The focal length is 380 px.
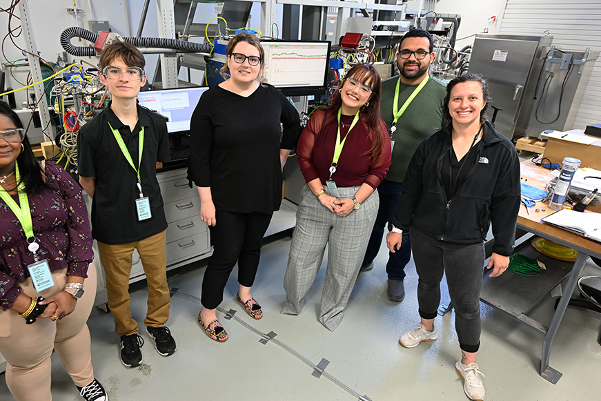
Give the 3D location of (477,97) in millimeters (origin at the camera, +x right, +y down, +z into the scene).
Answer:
(694, -408, 1583)

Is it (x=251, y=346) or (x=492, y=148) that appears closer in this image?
(x=492, y=148)

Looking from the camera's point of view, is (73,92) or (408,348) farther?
(408,348)

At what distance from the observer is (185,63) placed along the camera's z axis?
111 inches

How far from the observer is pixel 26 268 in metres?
1.17

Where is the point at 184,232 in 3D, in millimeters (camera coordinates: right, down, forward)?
(-755, 205, 2402)

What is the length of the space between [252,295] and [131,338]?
0.82 meters

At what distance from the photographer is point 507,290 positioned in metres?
2.45

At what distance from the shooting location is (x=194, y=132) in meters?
1.66

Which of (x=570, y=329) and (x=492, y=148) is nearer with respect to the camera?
(x=492, y=148)

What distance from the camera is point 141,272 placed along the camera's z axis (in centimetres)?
230

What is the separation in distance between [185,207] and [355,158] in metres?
1.10

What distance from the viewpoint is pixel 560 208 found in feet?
7.21

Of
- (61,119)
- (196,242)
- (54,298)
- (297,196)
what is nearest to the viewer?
(54,298)

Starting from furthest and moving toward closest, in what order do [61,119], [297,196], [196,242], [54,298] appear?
1. [297,196]
2. [196,242]
3. [61,119]
4. [54,298]

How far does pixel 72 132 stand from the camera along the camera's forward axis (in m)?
1.79

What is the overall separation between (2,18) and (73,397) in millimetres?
3932

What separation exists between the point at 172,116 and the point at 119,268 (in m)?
1.01

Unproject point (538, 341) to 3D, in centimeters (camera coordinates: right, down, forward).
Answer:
(139, 84, 240)

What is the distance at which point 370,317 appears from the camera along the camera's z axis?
2443mm

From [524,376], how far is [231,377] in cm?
154

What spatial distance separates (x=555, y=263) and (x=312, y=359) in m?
1.83

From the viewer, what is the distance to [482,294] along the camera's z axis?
7.80 feet
